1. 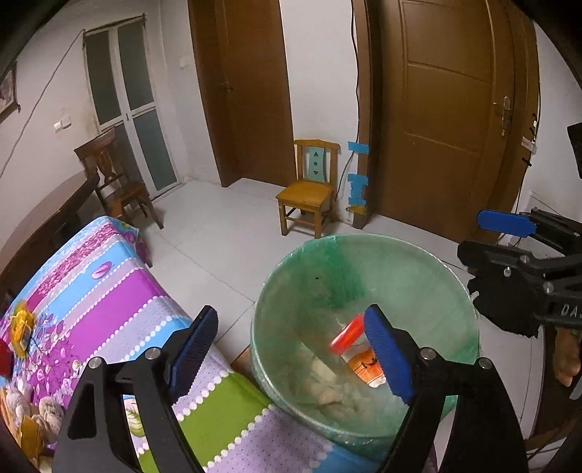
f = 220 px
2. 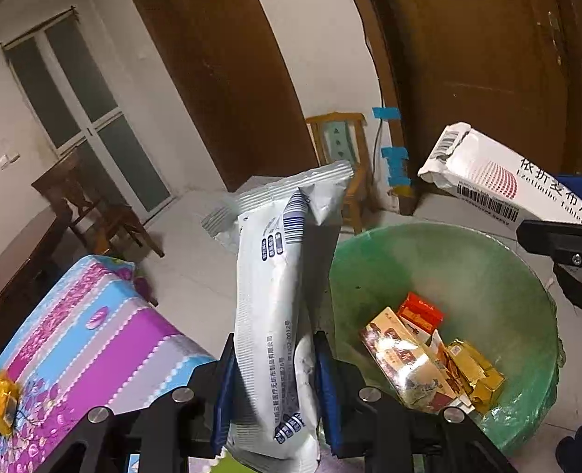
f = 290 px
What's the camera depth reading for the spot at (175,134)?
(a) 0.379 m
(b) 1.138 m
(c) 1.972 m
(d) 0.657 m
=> (c)
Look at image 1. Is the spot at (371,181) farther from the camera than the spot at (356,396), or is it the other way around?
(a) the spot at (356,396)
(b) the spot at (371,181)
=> (b)
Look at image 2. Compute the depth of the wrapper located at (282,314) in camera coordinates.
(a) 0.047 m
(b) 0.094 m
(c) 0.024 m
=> (b)
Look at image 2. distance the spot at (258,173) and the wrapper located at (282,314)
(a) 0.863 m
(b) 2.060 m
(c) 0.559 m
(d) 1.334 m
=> (b)
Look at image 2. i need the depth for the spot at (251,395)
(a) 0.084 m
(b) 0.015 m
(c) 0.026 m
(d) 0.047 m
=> (a)
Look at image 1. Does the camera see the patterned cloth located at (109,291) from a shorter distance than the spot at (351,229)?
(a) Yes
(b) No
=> (a)
